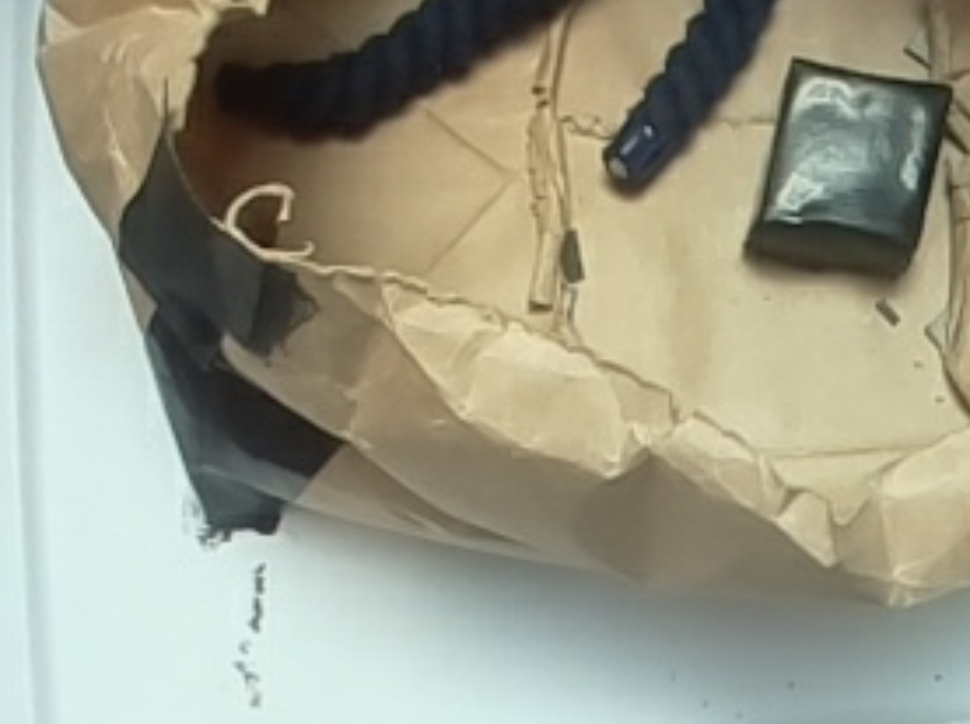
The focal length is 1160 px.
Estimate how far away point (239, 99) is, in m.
0.301
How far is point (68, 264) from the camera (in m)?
0.310
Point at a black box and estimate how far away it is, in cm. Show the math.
Location: (849, 159)
Edges: (825, 271), (869, 73)
Size in the image = sqrt((869 - 825)^2 + (271 - 73)^2) = 203 px
Real size ≈ 5.0 cm
Depth = focal length * real size / size in the image = 1160 * 5.0 / 203 = 28.6 cm
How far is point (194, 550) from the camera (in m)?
0.301
